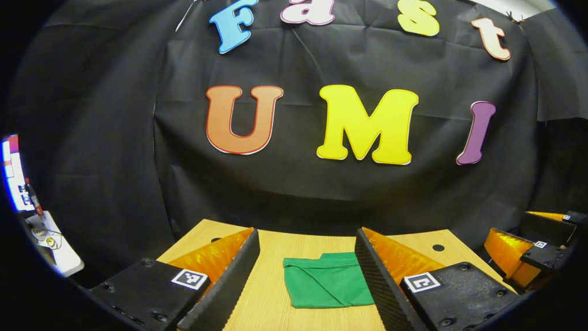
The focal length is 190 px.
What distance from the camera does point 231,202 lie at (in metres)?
0.65

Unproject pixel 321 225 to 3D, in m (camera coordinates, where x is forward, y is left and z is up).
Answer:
(0.635, -0.095, -0.245)

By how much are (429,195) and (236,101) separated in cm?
79.6

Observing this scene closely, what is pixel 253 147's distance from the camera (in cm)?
59.2

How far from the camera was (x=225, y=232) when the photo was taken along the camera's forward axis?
62.8cm

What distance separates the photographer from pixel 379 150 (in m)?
0.54

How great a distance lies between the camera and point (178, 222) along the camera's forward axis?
726 mm

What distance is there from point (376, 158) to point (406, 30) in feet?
1.81

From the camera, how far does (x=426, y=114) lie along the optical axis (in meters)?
0.48

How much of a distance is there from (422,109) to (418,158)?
7.50 inches

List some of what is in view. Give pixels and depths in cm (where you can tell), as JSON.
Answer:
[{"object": "wooden table", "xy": [273, 324]}, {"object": "green shirt", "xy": [325, 283], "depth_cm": 41.2}]

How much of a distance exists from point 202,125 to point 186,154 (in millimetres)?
145

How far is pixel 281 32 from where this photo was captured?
50.5 centimetres

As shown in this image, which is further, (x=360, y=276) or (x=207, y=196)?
(x=207, y=196)

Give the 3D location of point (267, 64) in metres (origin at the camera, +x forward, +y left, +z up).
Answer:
(0.541, 0.099, 0.384)

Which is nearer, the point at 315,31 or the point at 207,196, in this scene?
the point at 315,31

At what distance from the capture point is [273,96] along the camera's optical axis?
54.9cm
